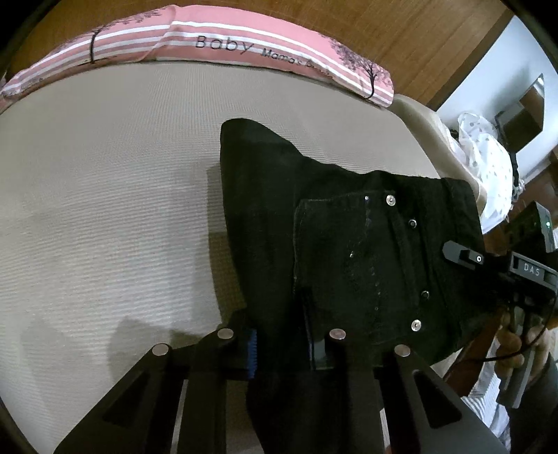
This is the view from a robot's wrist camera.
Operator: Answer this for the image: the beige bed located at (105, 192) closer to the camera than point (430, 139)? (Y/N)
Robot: Y
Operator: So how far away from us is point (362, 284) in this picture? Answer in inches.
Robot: Around 5.4 inches.
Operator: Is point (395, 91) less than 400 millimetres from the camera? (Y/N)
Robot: N
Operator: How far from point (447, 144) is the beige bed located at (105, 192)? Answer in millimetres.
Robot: My estimate is 890 millimetres.
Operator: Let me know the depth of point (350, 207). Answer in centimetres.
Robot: 15.3 centimetres from the camera.
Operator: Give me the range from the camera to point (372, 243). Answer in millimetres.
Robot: It's roughly 150 millimetres from the lens.
